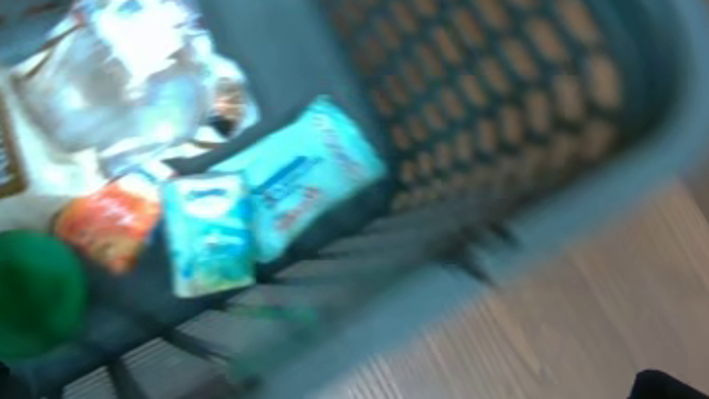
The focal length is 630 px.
Point (220, 336) nearer to the lens than point (230, 149)?

Yes.

How far is point (434, 380) from me, looking through this camera?

50.4 cm.

what depth is point (679, 132) at

26.2 cm.

What's the distance to point (76, 365) from the camera position?

38.3 cm.

Hey, which is nearer the camera, point (0, 357) or point (505, 374)?

Point (0, 357).

Can you measure point (434, 380) to point (220, 336)?

26.4 cm.

